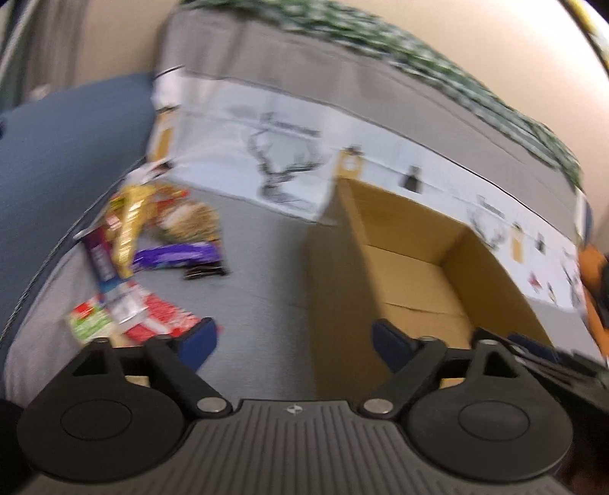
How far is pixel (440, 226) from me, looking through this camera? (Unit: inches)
Approximately 17.7 in
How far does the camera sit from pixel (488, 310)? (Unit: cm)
Approximately 37.4 cm
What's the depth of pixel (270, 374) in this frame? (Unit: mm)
Approximately 267 mm
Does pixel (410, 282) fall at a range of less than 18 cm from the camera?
No
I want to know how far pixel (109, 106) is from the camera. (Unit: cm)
Approximately 31.3 cm
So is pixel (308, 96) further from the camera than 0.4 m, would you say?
Yes
